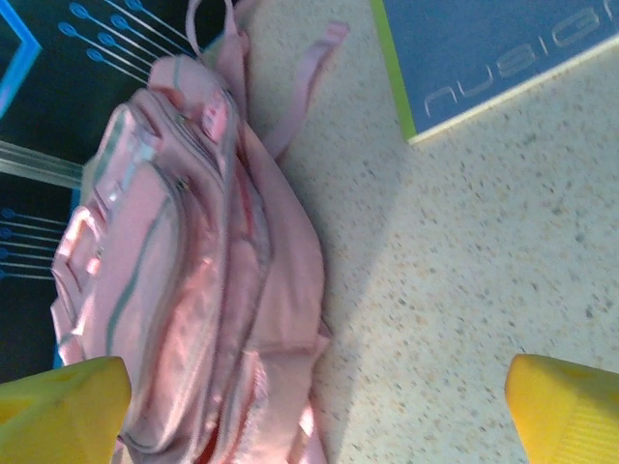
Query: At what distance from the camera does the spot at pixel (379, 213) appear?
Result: It's roughly 266 millimeters from the lens.
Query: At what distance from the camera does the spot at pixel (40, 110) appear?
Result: It's roughly 599 millimeters from the lens.
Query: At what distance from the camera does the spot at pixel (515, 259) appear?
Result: It's roughly 203 millimeters from the lens.
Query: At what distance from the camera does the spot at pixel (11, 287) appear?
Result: It's roughly 642 millimeters from the lens.
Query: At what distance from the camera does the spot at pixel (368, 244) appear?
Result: It's roughly 268 millimeters from the lens.
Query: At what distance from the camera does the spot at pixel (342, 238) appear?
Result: It's roughly 283 millimeters from the lens.
